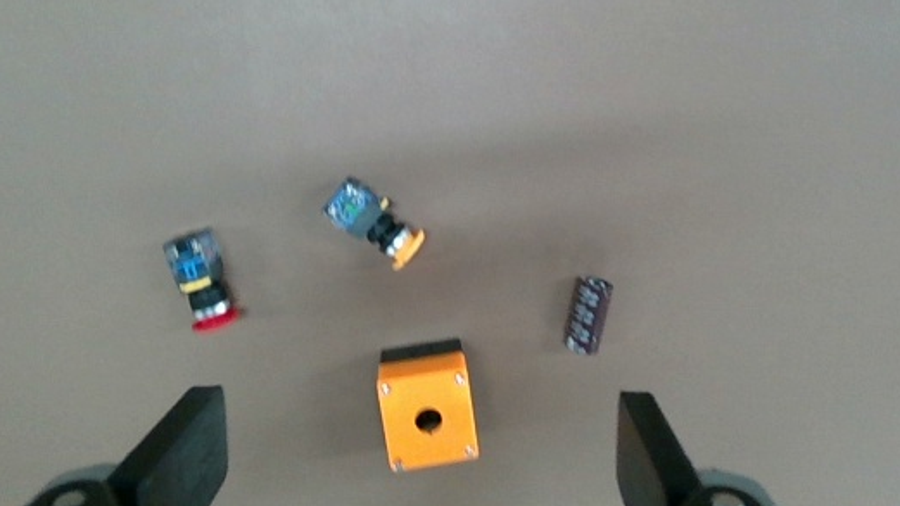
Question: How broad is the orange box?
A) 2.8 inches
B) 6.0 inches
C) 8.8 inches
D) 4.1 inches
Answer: A) 2.8 inches

